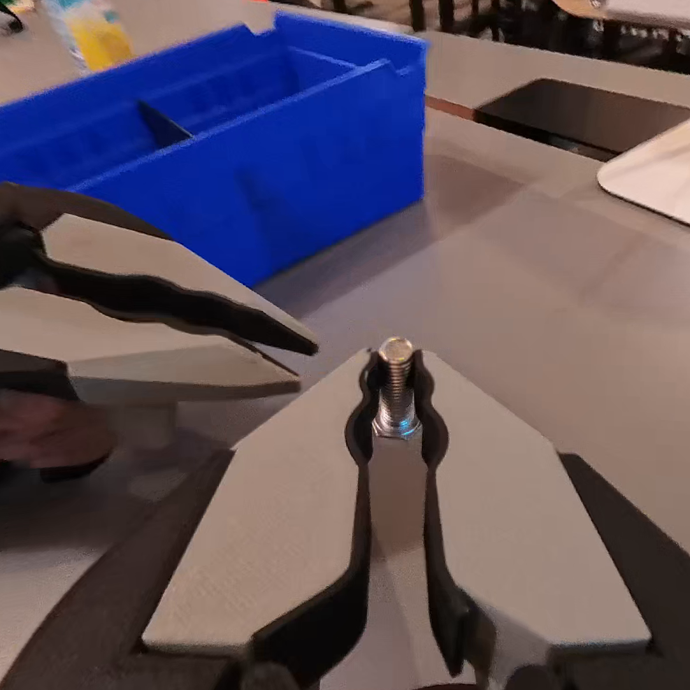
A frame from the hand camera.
The spot at 646,576 vs the spot at 501,179, which is nearer the lens? Tell me briefly.
The spot at 646,576 is in front.
The spot at 673,276 vs the spot at 79,411, which is nearer the lens? Tell me briefly.
The spot at 79,411 is in front.
The spot at 325,97 vs the spot at 83,288, which is nearer the lens? Tell me briefly.
The spot at 83,288 is in front.
